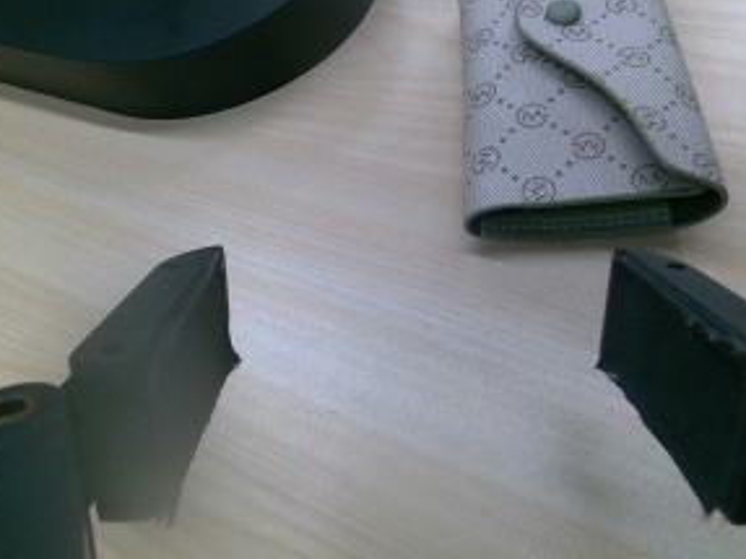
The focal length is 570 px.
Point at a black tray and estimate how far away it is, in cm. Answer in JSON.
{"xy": [162, 27], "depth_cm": 25.4}
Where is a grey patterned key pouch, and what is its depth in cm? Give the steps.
Location: (591, 152)
Edge pixels: (466, 133), (685, 69)
Span in the image = sqrt((685 - 466)^2 + (133 - 69)^2) = 228 px
Physical span ≈ 6.1 cm
Distance from the camera = focal length * physical span / span in the image = 570 * 6.1 / 228 = 15.2 cm
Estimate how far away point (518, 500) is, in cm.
12.8
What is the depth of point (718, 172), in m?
0.14
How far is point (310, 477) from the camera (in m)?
0.14
